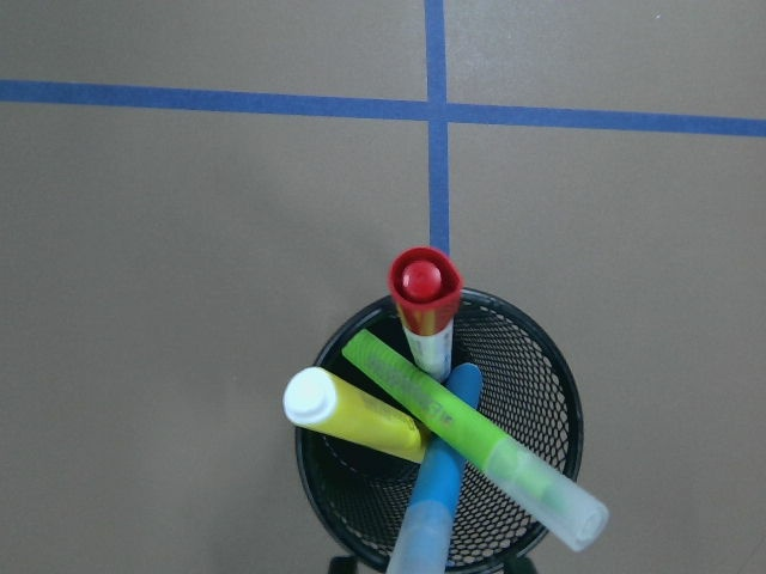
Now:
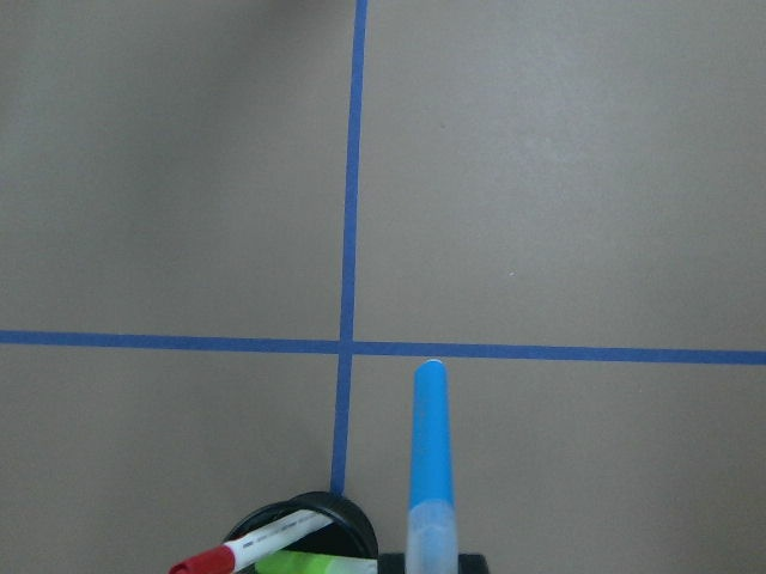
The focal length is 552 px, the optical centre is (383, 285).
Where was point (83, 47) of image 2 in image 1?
out of view
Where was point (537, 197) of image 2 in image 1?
out of view
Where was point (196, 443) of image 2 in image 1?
[226, 248]
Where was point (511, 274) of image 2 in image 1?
[655, 17]
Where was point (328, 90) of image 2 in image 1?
out of view
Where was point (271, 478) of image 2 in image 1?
[343, 296]
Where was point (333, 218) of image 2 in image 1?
out of view
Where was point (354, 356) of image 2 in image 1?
[450, 125]
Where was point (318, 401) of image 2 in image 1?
[404, 187]
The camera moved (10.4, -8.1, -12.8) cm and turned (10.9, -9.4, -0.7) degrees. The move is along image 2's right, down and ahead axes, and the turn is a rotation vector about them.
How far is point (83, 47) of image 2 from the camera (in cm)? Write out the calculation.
Match in image 1: out of view, so can't triangulate
Depth by eye: about 49.1 cm
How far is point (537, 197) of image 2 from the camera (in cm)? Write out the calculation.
Match in image 1: out of view, so can't triangulate
Depth by eye: about 44.4 cm
